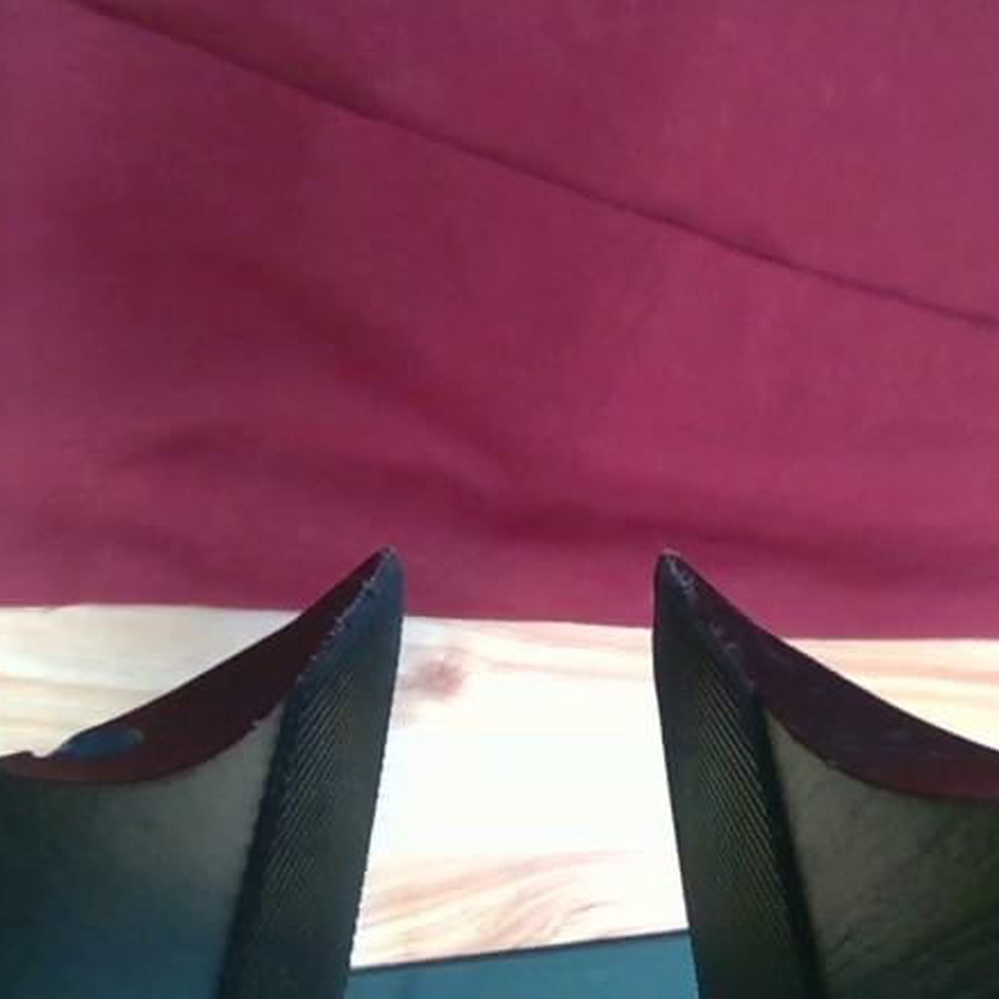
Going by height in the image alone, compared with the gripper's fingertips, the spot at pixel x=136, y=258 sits higher.
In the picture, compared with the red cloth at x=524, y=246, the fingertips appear lower.
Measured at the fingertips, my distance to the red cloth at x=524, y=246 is 3.4 inches.
